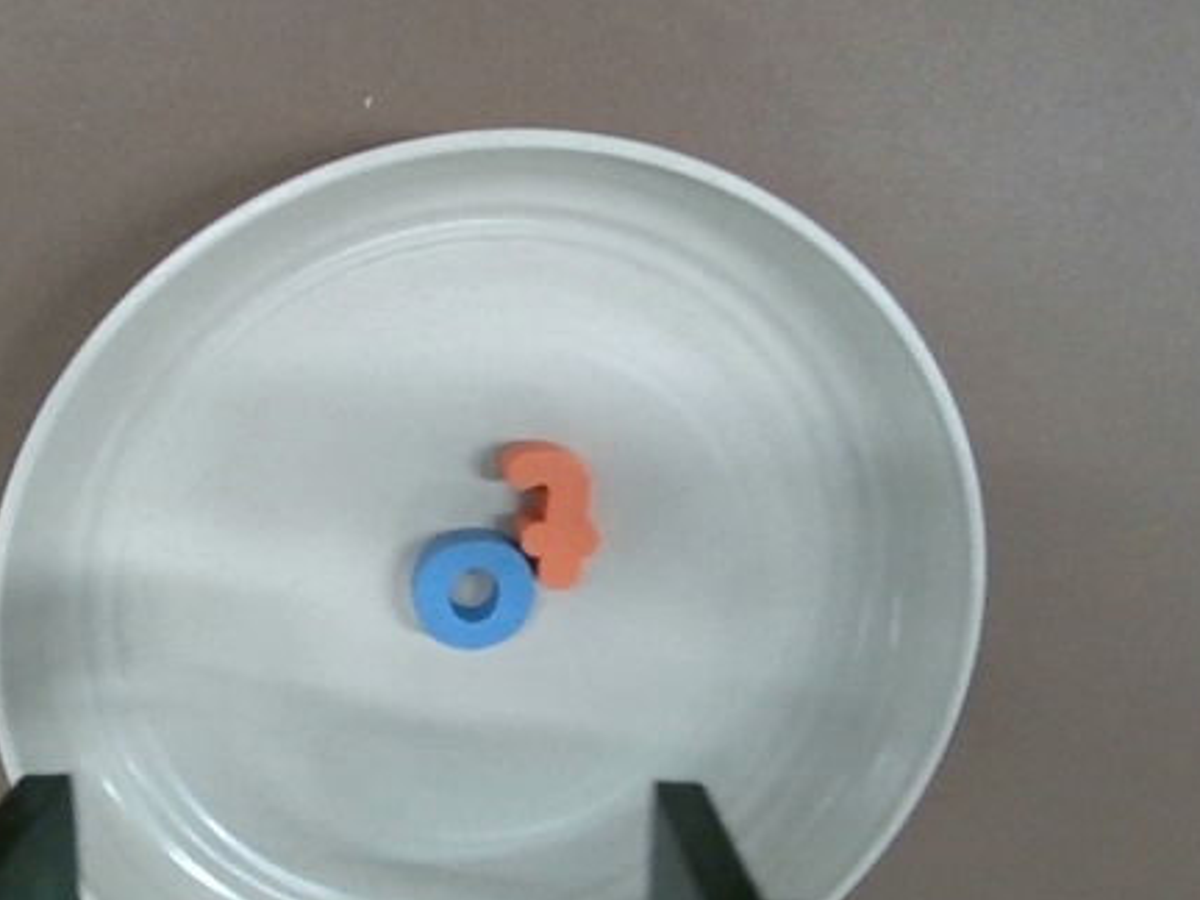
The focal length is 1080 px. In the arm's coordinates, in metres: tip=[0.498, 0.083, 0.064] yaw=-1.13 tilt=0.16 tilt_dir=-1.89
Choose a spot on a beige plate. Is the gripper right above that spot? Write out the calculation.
Beige plate: at (243, 473)
Where the gripper would land: (352, 636)
Error right in the picture: about -0.021 m
Error up in the picture: about 0.038 m
Picture right, in the arm's axes = (cos(yaw), sin(yaw)) = (cos(-1.13), sin(-1.13)) = (0.427, -0.904)
Picture up, in the arm's axes = (-sin(yaw), cos(yaw)) = (0.904, 0.427)
Move = error right * picture right + error up * picture up = -0.021 * (0.427, -0.904) + 0.038 * (0.904, 0.427) = (0.025, 0.035) m
Goal = tip + move = (0.498, 0.083) + (0.025, 0.035) = (0.523, 0.118) m
Length of the move = sqrt(0.025^2 + 0.035^2) = 0.043 m
Lined up (within 0.02 m)? 0.043 >= 0.02, so no
